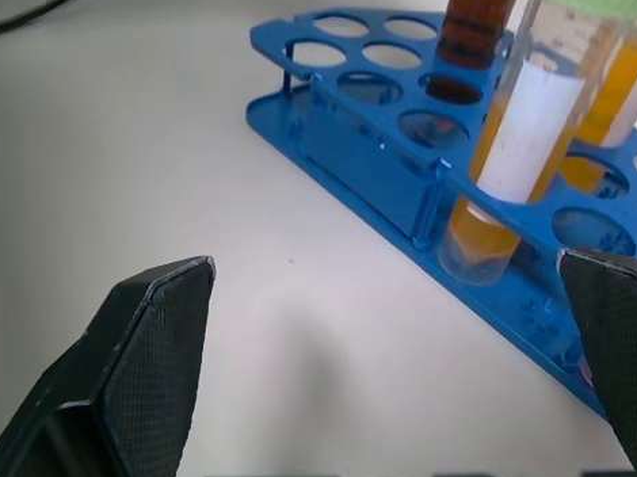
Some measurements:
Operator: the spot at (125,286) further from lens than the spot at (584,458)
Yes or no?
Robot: No.
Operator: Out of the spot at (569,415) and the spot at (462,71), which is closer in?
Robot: spot at (569,415)
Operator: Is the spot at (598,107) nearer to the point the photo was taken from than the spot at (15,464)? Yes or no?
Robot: No.
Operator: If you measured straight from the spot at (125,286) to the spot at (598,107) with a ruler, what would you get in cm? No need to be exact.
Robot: 20
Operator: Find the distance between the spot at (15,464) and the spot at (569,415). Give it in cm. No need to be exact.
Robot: 17
